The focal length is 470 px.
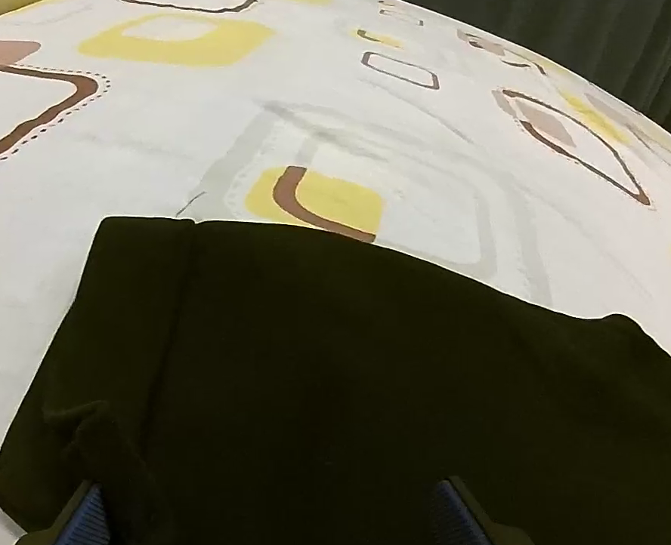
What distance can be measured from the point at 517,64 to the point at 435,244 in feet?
3.044

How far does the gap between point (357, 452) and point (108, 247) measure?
13.9 centimetres

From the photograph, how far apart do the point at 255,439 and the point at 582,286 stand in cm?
27.8

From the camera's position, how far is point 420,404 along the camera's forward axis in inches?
7.29

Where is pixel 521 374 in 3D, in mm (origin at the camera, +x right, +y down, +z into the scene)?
(91, 46, 209)

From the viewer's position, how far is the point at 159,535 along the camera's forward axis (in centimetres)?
12.6

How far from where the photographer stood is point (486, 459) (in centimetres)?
17.5

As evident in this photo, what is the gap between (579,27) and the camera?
233.5cm

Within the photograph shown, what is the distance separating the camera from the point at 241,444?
0.159 m

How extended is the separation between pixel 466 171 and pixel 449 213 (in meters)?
0.088

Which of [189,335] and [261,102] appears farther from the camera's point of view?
[261,102]

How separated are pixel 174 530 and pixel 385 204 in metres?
0.248

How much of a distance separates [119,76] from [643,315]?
20.49 inches

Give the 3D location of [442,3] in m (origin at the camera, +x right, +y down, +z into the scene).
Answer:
(0.692, -1.665, 2.444)

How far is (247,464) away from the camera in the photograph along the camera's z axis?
0.509ft

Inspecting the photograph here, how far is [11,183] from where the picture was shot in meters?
0.243

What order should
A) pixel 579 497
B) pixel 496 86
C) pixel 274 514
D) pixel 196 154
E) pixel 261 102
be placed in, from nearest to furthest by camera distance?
1. pixel 274 514
2. pixel 579 497
3. pixel 196 154
4. pixel 261 102
5. pixel 496 86

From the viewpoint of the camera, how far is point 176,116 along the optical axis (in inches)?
13.75

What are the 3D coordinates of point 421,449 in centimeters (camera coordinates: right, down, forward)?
(3.6, 6.9, 17.4)

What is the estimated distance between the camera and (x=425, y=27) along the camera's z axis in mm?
995

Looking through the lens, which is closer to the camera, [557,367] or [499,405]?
[499,405]

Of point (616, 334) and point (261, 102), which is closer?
point (616, 334)

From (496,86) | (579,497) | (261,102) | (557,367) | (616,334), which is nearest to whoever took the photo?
(579,497)
